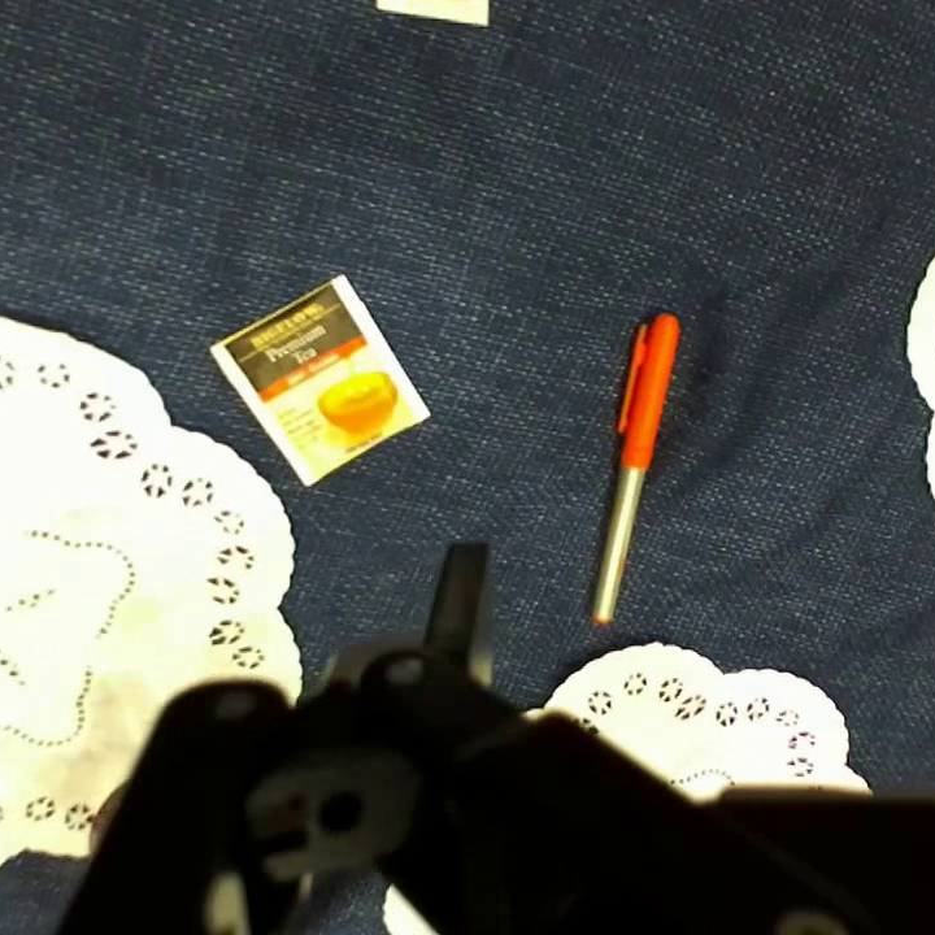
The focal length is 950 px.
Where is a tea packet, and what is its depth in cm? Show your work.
Position in the image: (321, 381)
Opposite edges: (276, 311), (363, 452)
Span in the image = √((363 − 276)² + (452 − 311)²) = 166 px
True span ≈ 6.2 cm
Distance from the camera = focal length × true span / span in the image = 950 × 6.2 / 166 = 35.5 cm
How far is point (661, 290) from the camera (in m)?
0.380
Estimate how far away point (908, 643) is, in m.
0.469
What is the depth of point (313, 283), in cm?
35.1
